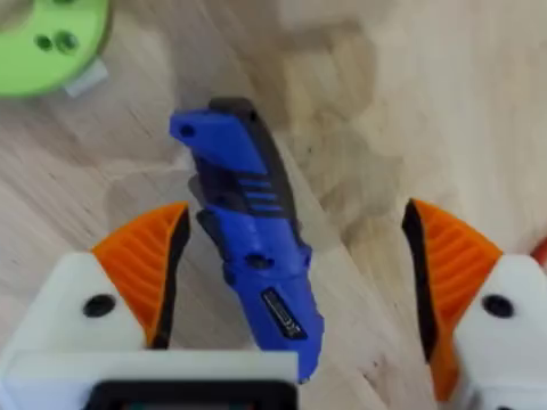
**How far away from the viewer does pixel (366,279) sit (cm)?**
32.0 centimeters

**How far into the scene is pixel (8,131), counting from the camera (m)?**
0.210 meters

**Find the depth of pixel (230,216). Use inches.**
8.8 inches

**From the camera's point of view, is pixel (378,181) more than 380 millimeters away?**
no

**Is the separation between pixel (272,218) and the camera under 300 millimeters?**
yes

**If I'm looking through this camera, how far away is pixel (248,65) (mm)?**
223 millimeters

